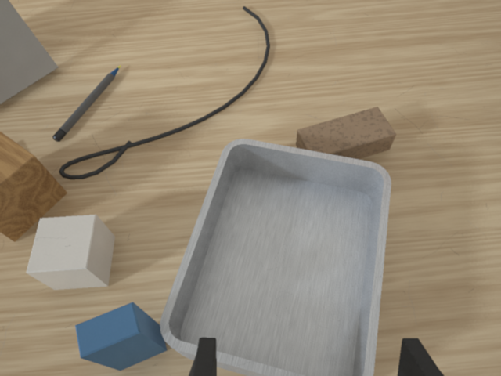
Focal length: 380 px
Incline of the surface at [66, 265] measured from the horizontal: 2°
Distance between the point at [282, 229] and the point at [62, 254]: 5.7 inches
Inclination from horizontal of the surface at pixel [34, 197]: 90°
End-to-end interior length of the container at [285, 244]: 5.4 inches
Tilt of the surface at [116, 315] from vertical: 89°
